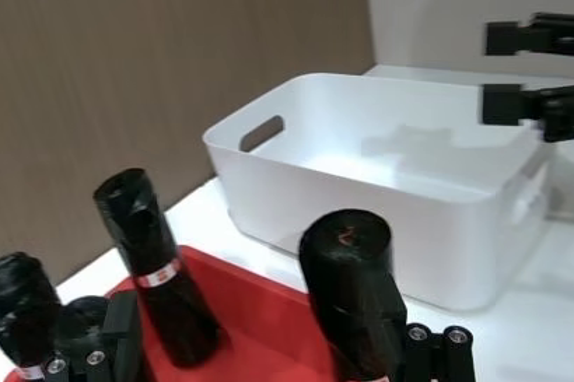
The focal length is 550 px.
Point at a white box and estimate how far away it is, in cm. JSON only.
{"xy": [399, 150], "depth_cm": 62.7}
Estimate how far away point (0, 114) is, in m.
0.51
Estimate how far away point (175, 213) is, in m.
0.66
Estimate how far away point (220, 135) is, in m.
0.58
